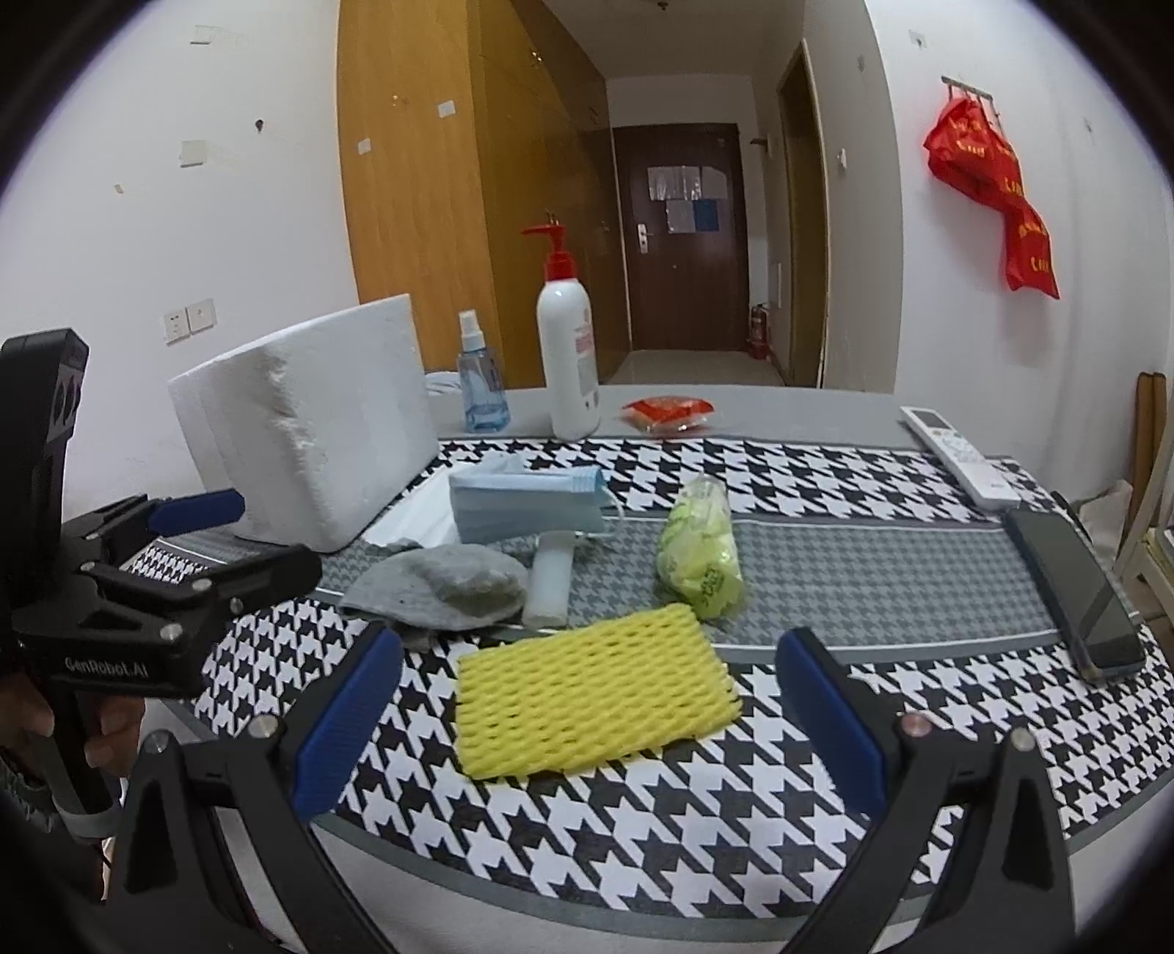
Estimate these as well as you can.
Which way, left or right, should the grey cloth at (440, 583) be dragged across the image to reach the red packet?
Options: left | right
Answer: right
in the photo, does the small white tube have to go down or up to get to the white pump bottle at (569, 359)?
Options: down | up
Answer: up
The large white foam block at (308, 425) won't move. To reach it, does the grey cloth at (440, 583) go up or down in the image?
Options: down | up
Answer: up
Would the gripper, opening to 3 inches, be too small for the green plastic bag at (701, 554)?
Options: Yes | No
Answer: No
From the camera's view, to reach the grey cloth at (440, 583), which way must the green plastic bag at (701, 554) travel horizontally?
Options: right | left
Answer: left
To end up at the remote, should the large white foam block at (308, 425) be nudged left or right?
Options: right | left
Answer: right
As the frame is displayed, does the grey cloth at (440, 583) sit down or up from the blue spray bottle at (480, 389)?
Options: up | down
Answer: down
